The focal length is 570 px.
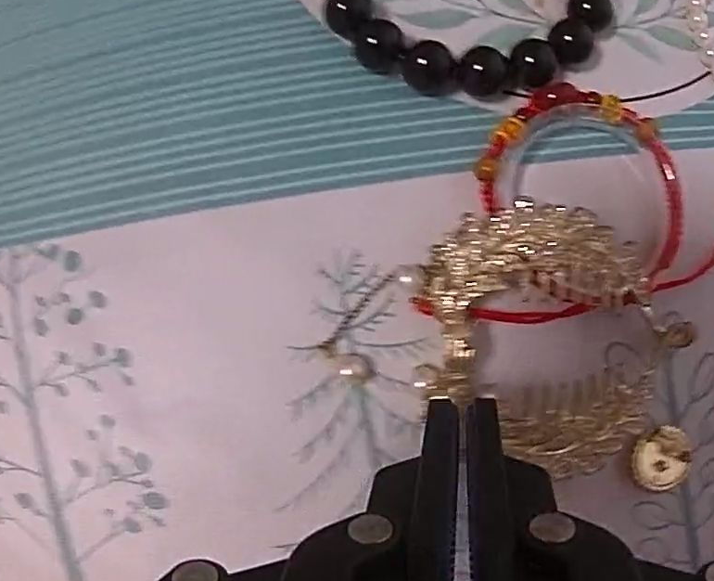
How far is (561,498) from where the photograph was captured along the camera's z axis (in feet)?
0.458

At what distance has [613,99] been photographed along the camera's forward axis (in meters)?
0.145

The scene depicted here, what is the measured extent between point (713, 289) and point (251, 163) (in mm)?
141

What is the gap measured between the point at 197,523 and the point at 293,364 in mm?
53

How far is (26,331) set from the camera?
0.504ft

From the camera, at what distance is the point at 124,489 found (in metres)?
0.146

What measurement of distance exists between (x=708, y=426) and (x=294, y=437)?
118mm

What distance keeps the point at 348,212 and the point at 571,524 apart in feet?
0.335

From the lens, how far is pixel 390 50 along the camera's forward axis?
0.489ft

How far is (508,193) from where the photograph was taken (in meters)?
0.152

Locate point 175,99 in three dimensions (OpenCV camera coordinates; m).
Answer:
(-0.057, -0.056, 0.161)

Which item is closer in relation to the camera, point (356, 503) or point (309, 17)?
point (356, 503)

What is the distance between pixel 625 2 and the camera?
0.160 m

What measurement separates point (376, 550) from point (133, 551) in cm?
10.5

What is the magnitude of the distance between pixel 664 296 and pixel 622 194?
1.28 inches

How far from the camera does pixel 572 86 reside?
5.70 inches

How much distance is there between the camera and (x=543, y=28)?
0.159 meters

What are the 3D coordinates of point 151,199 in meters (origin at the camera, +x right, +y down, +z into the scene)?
(-0.060, -0.025, 0.157)

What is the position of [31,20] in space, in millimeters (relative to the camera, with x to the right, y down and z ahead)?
(-126, -95, 169)

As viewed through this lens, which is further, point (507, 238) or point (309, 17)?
point (309, 17)
